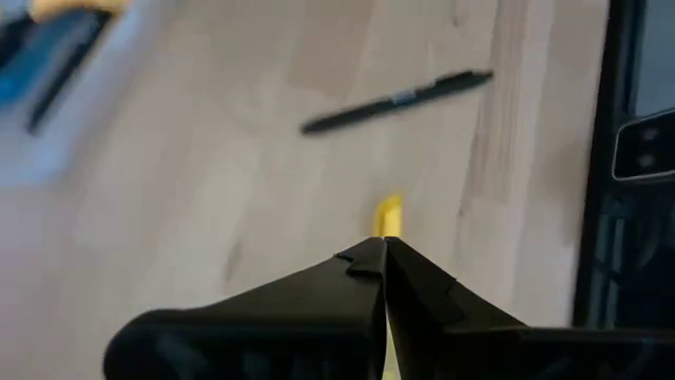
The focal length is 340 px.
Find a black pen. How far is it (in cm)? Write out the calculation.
Location: (454, 83)
Endpoints: (302, 129), (491, 72)
Span in the image = sqrt((491 - 302)**2 + (129 - 72)**2) = 197 px
Physical span ~ 14.7 cm
Depth = focal length * physical span / span in the image = 340 * 14.7 / 197 = 25.4 cm
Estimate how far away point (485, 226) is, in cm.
23.7
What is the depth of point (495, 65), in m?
0.257
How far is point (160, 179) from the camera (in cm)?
21.3
